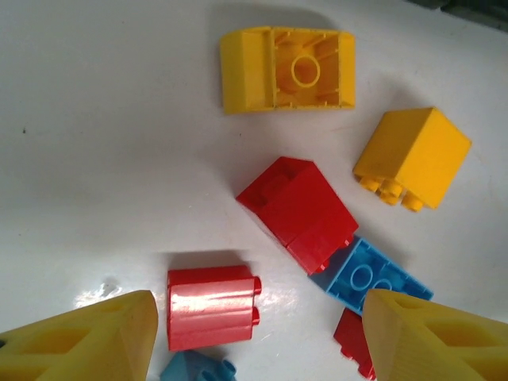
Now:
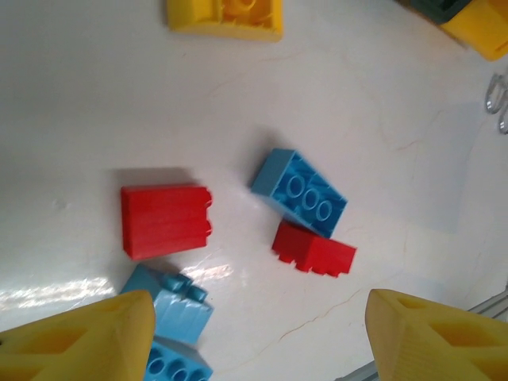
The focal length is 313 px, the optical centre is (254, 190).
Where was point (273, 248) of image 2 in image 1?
[335, 336]
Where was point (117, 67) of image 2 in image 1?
[172, 153]
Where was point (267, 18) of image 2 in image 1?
[334, 92]
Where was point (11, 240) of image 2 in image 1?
hidden
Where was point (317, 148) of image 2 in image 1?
[399, 224]
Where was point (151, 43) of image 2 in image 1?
[207, 126]
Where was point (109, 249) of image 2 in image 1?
hidden
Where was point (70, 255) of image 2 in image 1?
hidden
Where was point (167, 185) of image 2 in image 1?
[216, 266]
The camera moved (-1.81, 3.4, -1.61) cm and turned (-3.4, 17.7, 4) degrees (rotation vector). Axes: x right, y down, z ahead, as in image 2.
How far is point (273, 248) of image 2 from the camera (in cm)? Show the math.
Match in image 1: (335, 336)
Lens distortion: small
Corrected for the turn = (335, 336) rotated by (3.4, -17.7, -4) degrees = (245, 307)
Disparity in y = 307 - 248 = 59 px
Pixels from centre = 307 - 190 = 117 px
Depth = (focal length * move down - pixels from centre * move ahead) / disparity = (313 * 3.4 - 117 * (-1.61)) / 59 = (1064.2 - (-188.37)) / 59 = 1252.57 / 59 = 21.2 cm
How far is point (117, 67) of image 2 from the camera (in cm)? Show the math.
Match in image 1: (172, 153)
Lens distortion: small
Corrected for the turn = (172, 153) rotated by (3.4, -17.7, -4) degrees = (50, 137)
Disparity in y = 137 - 67 = 70 px
Pixels from centre = 137 - 190 = -53 px
Depth = (focal length * move down - pixels from centre * move ahead) / disparity = (313 * 3.4 - (-53) * (-1.61)) / 70 = (1064.2 - 85.33) / 70 = 978.87 / 70 = 14.0 cm
